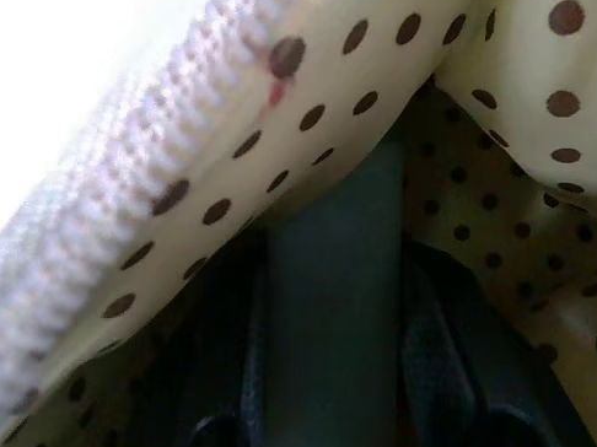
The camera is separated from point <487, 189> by 97mm.
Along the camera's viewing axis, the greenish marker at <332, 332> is 84mm out.
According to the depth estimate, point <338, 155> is 73mm from the camera.
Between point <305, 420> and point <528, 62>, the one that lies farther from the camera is point <305, 420>.
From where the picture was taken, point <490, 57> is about 67mm away.
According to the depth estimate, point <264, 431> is 82mm from the camera.
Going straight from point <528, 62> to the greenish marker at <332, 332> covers 52mm.
